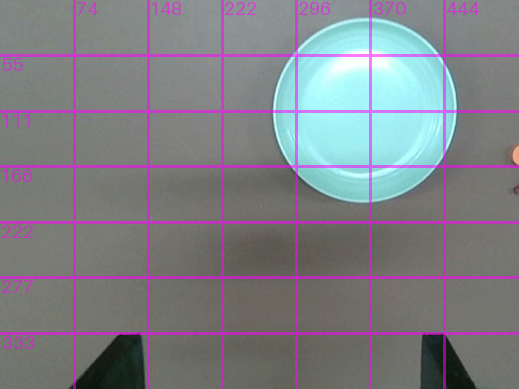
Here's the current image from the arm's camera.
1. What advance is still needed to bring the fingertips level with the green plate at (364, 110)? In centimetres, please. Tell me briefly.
The green plate at (364, 110) is 37.2 cm ahead.
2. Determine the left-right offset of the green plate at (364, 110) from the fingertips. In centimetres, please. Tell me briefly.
That's 6.6 cm right.
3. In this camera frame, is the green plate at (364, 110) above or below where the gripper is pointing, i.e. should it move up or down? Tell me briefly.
Up from the camera's view.
